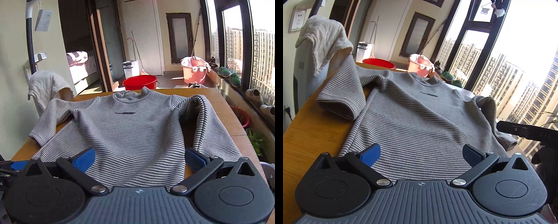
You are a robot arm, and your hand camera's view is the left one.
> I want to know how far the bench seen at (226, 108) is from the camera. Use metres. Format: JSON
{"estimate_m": 0.330}
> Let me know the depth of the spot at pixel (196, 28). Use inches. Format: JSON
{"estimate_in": 77.3}
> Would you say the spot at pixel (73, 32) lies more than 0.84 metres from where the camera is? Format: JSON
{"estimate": true}
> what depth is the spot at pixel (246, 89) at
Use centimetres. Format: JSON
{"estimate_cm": 99.8}
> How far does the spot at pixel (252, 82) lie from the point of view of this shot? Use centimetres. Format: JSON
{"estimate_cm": 92.0}
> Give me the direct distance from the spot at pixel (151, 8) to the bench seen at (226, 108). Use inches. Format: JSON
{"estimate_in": 94.9}
